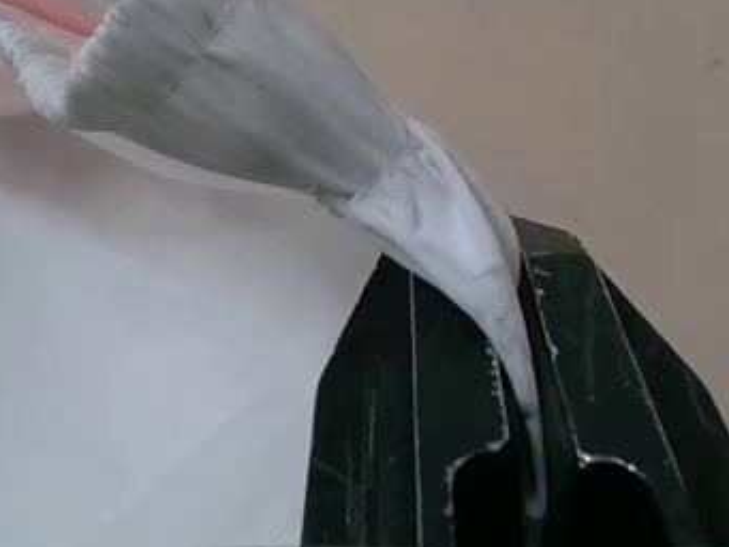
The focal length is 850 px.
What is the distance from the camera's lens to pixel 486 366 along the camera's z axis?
0.06 meters

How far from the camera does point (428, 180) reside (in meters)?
0.07

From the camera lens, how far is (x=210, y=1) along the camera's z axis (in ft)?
0.20

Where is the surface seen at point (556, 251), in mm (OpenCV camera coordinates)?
(16, -2, 72)

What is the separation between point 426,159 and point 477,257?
11 millimetres

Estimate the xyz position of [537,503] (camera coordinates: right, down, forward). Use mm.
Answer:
(12, 16, 61)

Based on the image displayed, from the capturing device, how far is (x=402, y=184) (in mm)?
71

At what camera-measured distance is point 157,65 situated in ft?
0.20

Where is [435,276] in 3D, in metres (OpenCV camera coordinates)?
(0.006, 0.000, 0.067)

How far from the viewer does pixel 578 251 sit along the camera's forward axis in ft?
0.24

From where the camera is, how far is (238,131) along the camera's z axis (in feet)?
0.22

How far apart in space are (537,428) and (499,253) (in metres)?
0.01

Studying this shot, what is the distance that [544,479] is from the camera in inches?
2.42

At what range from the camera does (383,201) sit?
0.229 feet
